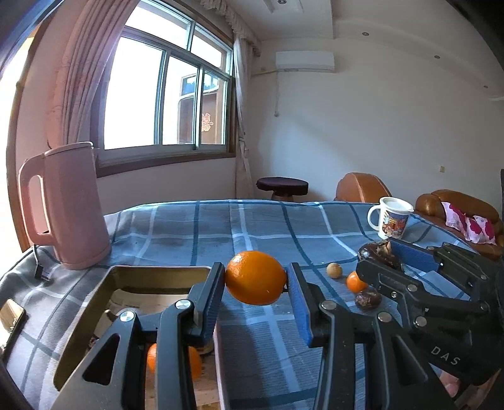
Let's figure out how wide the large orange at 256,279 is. 4 cm
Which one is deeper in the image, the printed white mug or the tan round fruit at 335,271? the printed white mug
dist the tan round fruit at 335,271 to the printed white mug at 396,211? 25 cm
